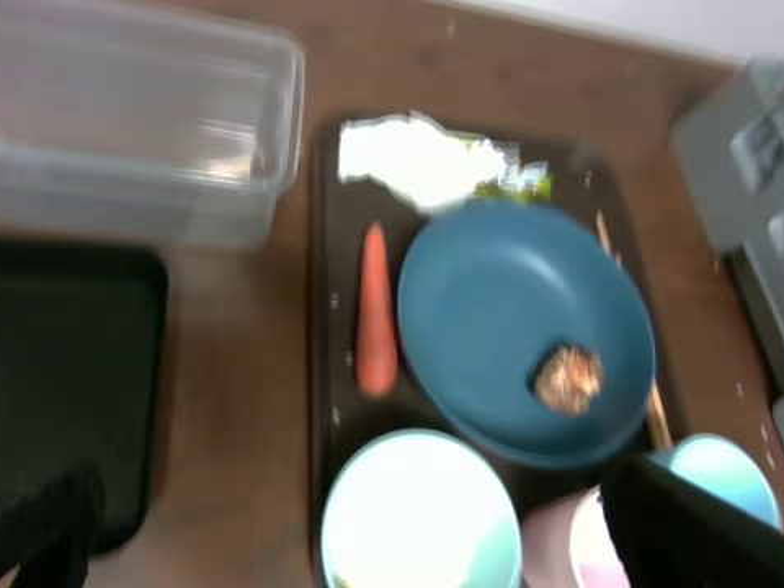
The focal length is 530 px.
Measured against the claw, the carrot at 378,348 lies right.
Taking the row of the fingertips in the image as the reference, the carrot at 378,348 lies above it.
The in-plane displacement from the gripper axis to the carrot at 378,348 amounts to 1.3 cm right and 12.1 cm down.
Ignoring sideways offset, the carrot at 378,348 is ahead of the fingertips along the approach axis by 24.0 cm.
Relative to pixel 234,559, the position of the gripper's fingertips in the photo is higher.
